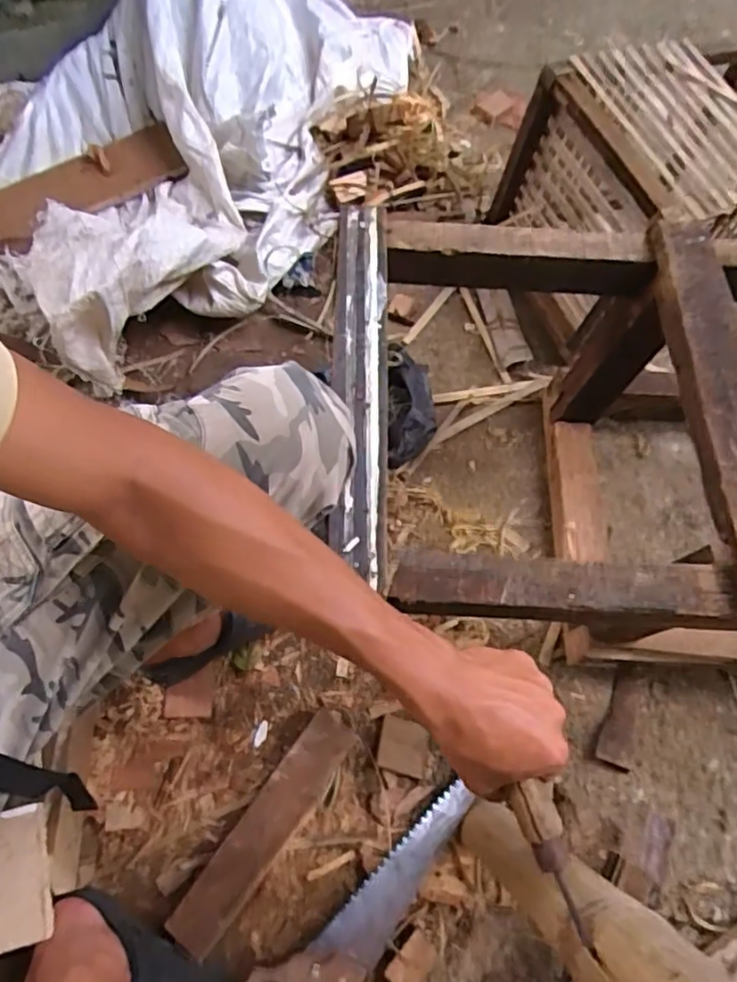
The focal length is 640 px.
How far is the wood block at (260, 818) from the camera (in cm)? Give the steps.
Endpoints: (343, 721), (182, 947)
Real size: about 32.5 cm
Apparent size = sqrt((343 - 182)^2 + (947 - 721)^2) = 277 px
Distance = focal length * real size / apparent size = 640 * 32.5 / 277 = 75.1 cm
